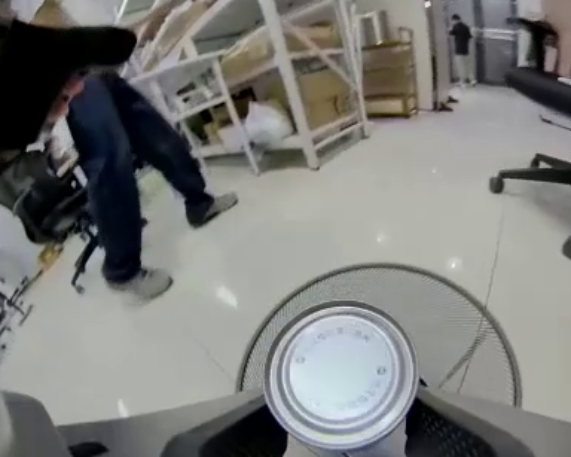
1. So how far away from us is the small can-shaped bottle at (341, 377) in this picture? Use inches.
2.8 inches
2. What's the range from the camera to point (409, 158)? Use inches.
41.7 inches
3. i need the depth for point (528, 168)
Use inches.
19.9 inches
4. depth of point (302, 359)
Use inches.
3.2 inches
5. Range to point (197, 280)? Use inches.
31.8 inches
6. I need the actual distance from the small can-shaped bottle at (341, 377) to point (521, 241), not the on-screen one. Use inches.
29.4 inches
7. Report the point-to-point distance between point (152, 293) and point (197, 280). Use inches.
8.1 inches
